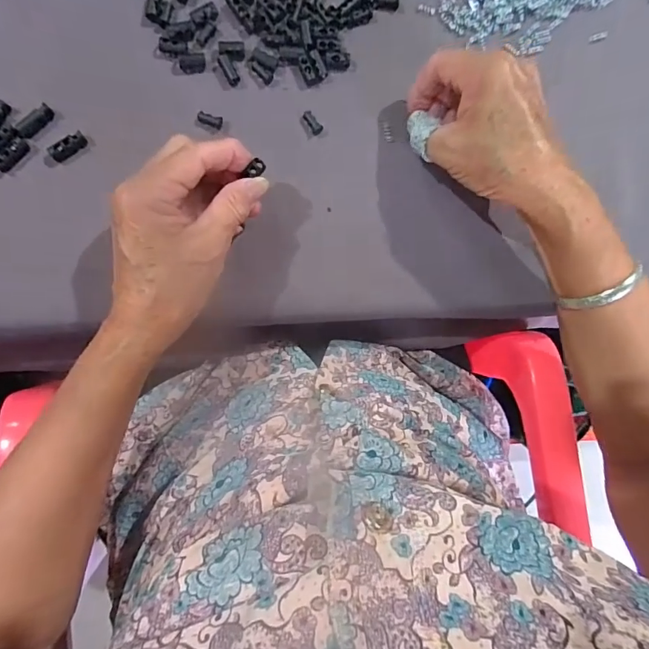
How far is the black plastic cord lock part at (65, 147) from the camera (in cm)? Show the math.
Opposite edges: (51, 158), (84, 136)
True size ≈ 2.6 cm
Apparent size = √((84 − 51)² + (158 − 136)²) = 40 px
Focal length ≈ 440 px
Depth = focal length × true size ÷ apparent size = 440 × 2.6 ÷ 40 = 28.6 cm
